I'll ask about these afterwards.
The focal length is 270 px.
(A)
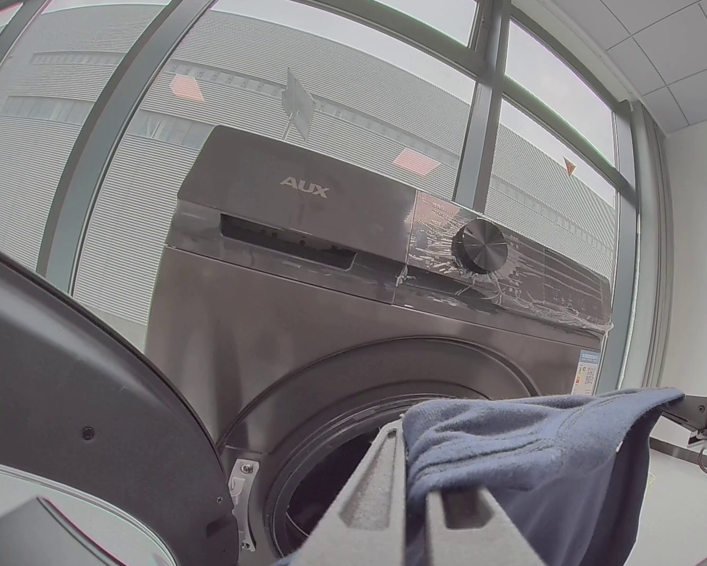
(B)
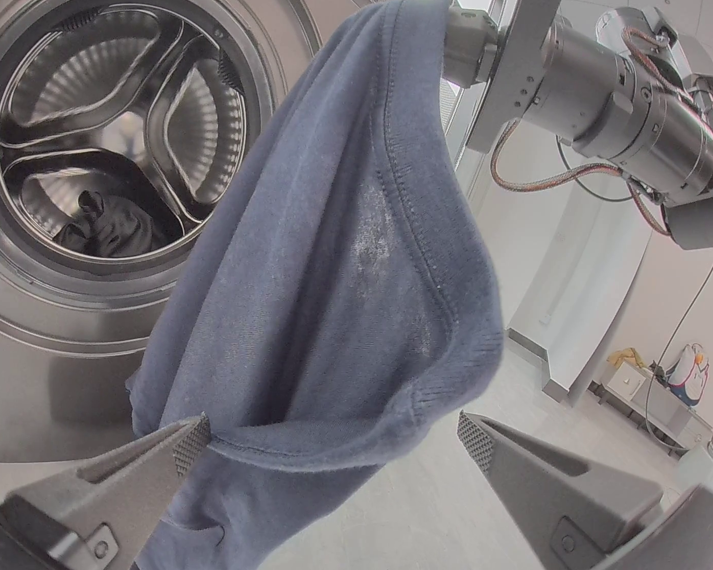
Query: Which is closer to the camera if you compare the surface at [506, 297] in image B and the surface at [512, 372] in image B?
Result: surface at [512, 372] in image B
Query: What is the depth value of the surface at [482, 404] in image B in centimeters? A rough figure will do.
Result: 98
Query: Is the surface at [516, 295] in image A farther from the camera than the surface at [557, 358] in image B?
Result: no
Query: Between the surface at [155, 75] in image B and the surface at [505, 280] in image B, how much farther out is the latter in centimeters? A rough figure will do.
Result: 186
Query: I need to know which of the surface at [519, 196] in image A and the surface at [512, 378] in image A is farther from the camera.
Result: surface at [519, 196] in image A
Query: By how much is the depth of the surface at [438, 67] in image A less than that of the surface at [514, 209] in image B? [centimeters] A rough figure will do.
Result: 94
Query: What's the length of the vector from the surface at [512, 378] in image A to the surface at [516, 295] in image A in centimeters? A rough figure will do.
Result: 11
